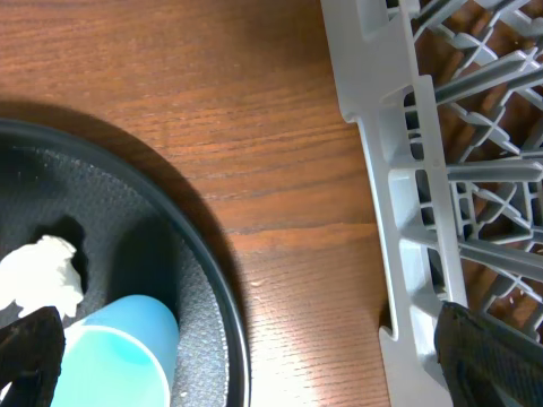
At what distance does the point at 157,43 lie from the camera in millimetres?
255

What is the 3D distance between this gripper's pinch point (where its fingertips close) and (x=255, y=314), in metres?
0.185

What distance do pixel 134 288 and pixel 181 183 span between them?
0.276 ft

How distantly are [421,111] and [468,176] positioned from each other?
0.089 metres

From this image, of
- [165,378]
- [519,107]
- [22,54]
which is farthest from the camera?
[519,107]

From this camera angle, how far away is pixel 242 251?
0.269 m

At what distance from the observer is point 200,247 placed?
9.68 inches

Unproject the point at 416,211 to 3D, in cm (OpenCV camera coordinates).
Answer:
(8.0, 0.5, 20.9)

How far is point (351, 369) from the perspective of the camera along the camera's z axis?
282 mm

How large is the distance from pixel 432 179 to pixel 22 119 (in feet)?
0.884

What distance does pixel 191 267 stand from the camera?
264 mm

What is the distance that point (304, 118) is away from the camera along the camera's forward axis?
10.50 inches

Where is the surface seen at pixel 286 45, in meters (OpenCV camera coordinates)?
(0.011, -0.113, 0.263)

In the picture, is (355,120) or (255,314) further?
(255,314)

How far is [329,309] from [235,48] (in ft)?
0.666

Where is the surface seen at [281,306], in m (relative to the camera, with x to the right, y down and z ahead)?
(0.007, 0.077, 0.274)

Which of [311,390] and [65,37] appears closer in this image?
[65,37]

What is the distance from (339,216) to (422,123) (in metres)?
0.114

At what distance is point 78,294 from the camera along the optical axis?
0.779 ft

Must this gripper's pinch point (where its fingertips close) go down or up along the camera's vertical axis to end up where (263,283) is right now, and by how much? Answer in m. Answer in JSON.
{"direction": "down", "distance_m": 0.025}

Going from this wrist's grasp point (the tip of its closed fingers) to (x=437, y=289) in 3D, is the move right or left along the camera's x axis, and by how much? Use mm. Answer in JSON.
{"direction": "right", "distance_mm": 97}

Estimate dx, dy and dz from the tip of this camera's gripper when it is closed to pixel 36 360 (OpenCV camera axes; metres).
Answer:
(-0.048, 0.002, -0.014)

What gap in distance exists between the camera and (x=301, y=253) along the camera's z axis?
27.3 cm

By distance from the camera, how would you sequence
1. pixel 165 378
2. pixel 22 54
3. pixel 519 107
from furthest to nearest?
pixel 519 107 > pixel 22 54 > pixel 165 378

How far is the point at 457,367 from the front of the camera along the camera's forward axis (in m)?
0.089

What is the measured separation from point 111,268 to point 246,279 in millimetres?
98
